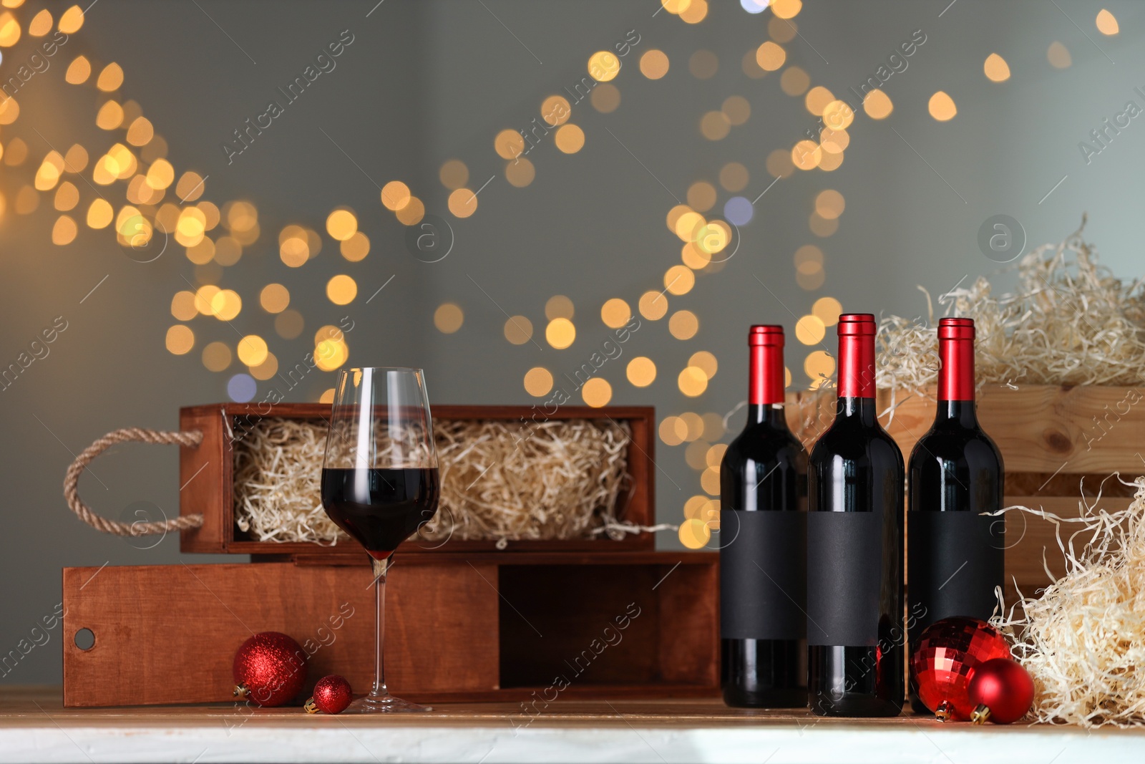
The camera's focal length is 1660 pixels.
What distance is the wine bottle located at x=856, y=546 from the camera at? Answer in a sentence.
Its depth is about 1.21 meters.

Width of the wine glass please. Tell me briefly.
Roughly 0.09 meters.

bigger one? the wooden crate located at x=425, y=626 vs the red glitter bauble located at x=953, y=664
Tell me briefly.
The wooden crate, by longest dimension.

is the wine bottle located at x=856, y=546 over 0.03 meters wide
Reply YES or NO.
YES.

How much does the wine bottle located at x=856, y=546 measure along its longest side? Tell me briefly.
around 0.30 meters

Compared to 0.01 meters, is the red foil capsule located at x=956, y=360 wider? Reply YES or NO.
YES.

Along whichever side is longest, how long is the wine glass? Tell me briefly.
Somewhere around 0.26 meters.

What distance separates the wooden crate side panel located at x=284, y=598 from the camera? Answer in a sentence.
That's 1.36 meters.

